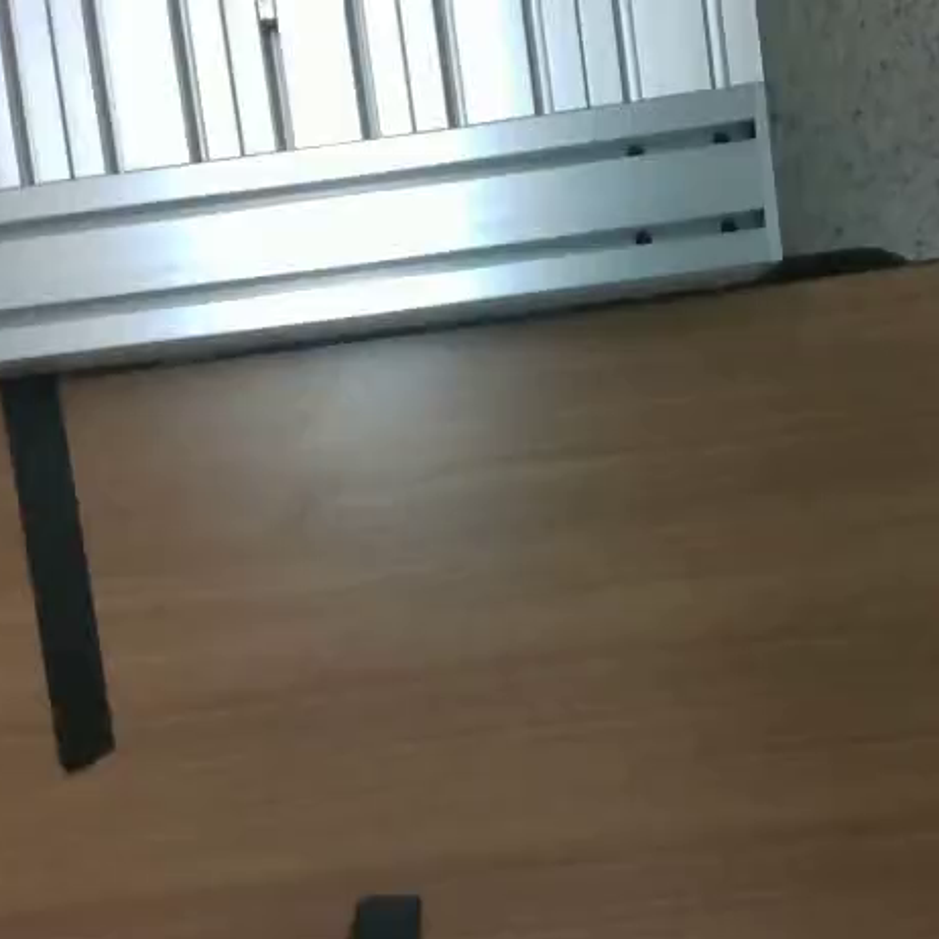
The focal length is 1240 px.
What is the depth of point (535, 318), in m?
0.492
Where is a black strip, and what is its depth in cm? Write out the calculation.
Pixel: (59, 570)
Edge pixels: (30, 578), (88, 569)
Size in pixels = √((88 - 30)² + (578 - 569)²) = 59 px
Real size ≈ 2.4 cm
Distance = focal length × real size / size in pixels = 1240 × 2.4 / 59 = 50.4 cm
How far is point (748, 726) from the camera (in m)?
0.496
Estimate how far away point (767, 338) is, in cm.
48.7
